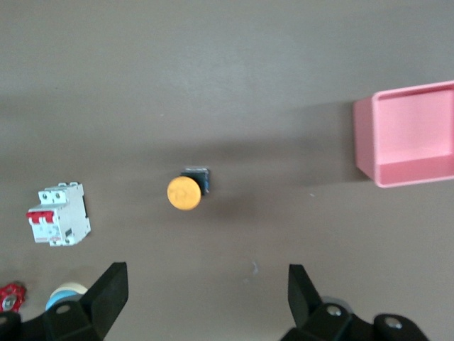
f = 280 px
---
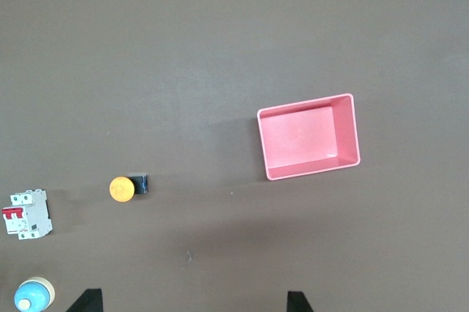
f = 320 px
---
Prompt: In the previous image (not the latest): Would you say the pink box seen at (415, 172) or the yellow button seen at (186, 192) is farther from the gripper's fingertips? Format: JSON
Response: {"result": "pink box"}

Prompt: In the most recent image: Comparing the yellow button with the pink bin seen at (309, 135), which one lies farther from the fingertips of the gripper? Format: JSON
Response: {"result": "pink bin"}

